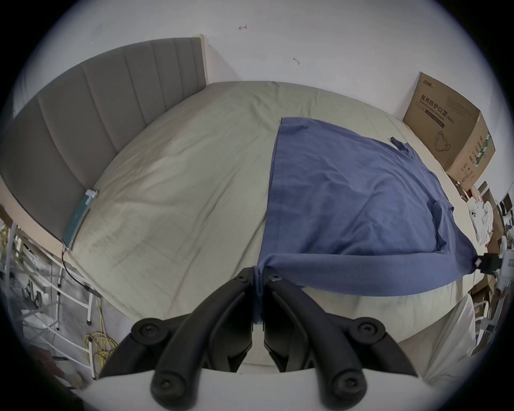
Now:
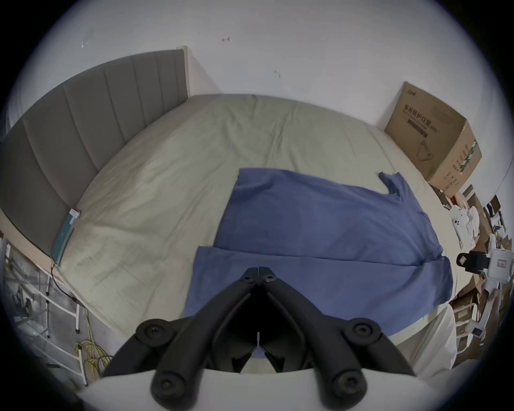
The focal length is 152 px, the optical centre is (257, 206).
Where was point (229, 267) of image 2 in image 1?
[279, 237]
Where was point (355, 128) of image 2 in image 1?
[376, 116]
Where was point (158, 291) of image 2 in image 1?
[193, 268]
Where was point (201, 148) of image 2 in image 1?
[231, 125]
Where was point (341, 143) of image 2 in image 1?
[366, 127]
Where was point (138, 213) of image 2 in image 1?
[167, 186]
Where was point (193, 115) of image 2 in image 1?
[216, 99]
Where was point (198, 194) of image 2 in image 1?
[235, 165]
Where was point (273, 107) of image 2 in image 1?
[296, 92]
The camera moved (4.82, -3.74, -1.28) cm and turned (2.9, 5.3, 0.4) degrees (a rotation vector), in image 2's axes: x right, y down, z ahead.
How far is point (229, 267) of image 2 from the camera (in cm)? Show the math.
Same point in image 1: (279, 237)
Lens distortion: small
With the camera's turn undone = (279, 237) rotated by (-2.9, -5.3, -0.4) degrees = (265, 245)
Parallax in x = 265 − 229 = 36 px
Pixels from centre = 265 − 257 = 8 px
Depth = (focal length × move right − pixels from centre × move ahead) ÷ parallax = (152 × 4.82 − 8 × (-1.28)) ÷ 36 = (732.64 − (-10.24)) ÷ 36 = 742.88 ÷ 36 = 20.6 cm
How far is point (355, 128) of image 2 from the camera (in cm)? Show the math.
Same point in image 1: (376, 116)
Lens distortion: too large to triangulate
Depth ≈ 64.1 cm
